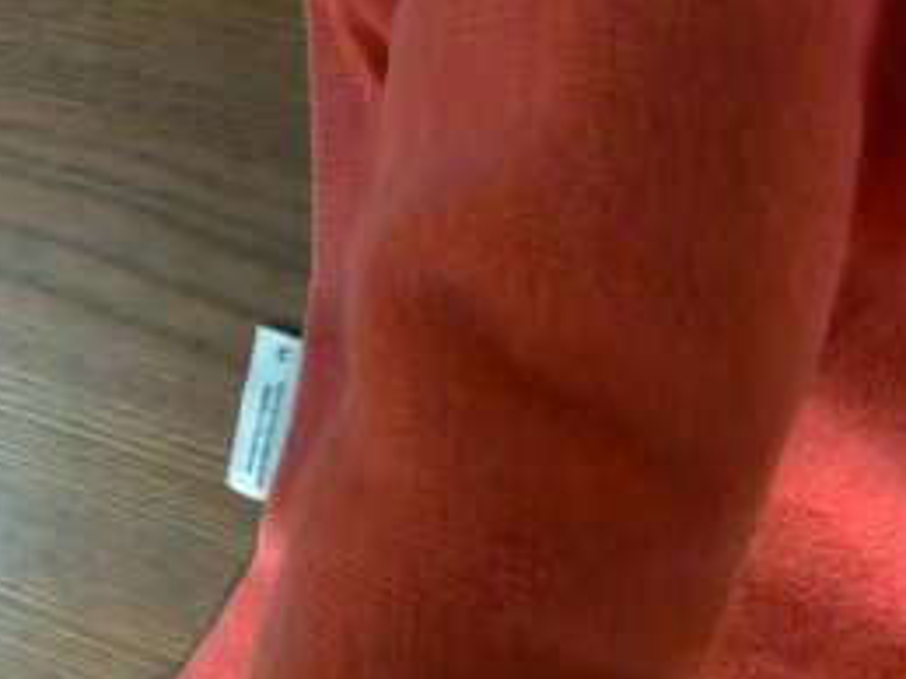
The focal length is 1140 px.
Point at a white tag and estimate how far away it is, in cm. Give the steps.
Position in the image: (271, 383)
Edge pixels: (249, 494), (282, 333)
Apparent size = √((282 − 249)² + (494 − 333)²) = 164 px
Real size ≈ 3.3 cm
Distance from the camera = focal length × real size ÷ apparent size = 1140 × 3.3 ÷ 164 = 22.9 cm
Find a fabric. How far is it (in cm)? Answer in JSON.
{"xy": [869, 614], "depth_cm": 15.6}
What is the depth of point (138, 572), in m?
0.243
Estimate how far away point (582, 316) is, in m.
0.086
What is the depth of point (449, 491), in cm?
8.3
